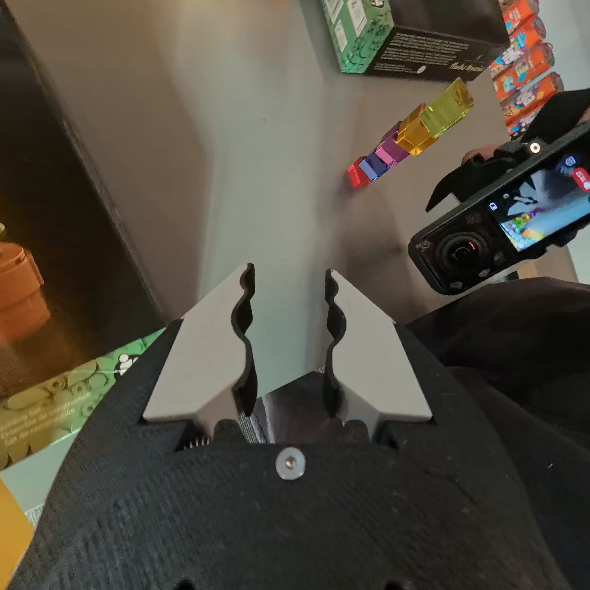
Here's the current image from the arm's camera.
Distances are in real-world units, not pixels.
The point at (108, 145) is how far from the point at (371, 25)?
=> Roughly 28.6cm in a straight line.
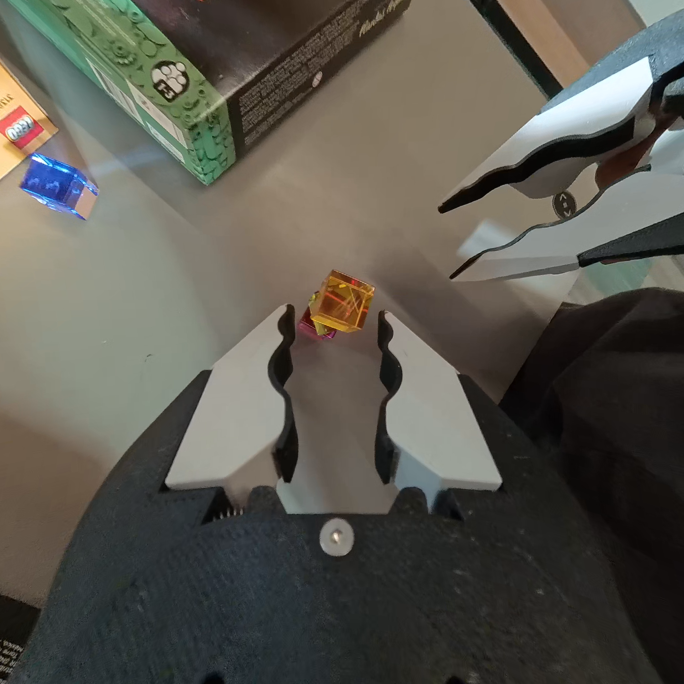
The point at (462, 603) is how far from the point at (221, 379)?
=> Roughly 7.8cm in a straight line.
